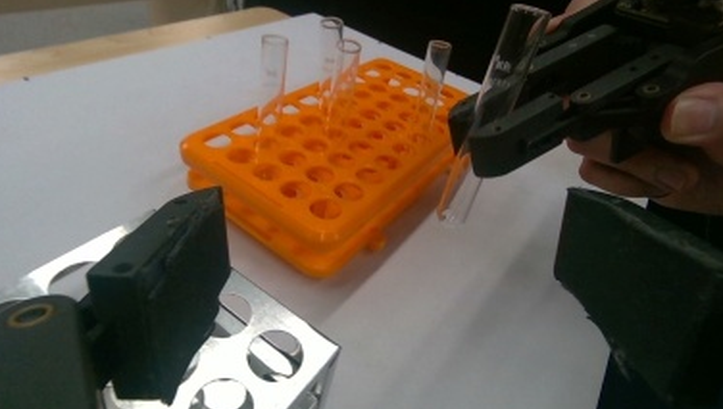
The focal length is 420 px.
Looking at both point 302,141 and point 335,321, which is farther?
point 302,141

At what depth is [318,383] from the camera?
150mm

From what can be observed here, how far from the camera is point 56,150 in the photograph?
301 mm

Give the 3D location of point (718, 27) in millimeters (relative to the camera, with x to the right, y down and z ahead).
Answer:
(137, -68, 163)

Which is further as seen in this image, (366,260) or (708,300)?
(366,260)

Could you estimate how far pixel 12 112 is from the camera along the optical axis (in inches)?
12.81

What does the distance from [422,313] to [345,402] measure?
7.3cm

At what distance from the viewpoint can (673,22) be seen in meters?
0.17

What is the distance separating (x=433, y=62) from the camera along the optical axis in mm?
279

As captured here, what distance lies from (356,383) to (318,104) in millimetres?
206

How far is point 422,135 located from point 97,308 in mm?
274

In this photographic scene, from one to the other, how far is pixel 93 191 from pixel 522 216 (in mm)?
320

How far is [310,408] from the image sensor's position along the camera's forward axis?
0.16 meters

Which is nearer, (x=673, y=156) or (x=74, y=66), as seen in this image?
(x=673, y=156)

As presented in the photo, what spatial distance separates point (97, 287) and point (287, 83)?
408 mm

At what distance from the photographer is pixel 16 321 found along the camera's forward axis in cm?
6.2

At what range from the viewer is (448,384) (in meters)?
0.22

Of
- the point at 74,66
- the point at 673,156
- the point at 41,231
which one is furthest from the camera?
the point at 74,66

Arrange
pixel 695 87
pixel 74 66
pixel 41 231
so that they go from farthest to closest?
pixel 74 66, pixel 41 231, pixel 695 87

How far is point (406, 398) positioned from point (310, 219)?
0.341 feet

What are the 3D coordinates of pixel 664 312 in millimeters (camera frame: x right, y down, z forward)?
(49, 17, 69)

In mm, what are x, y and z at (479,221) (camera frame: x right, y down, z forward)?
(92, 13, 328)

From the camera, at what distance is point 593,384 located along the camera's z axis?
0.775ft
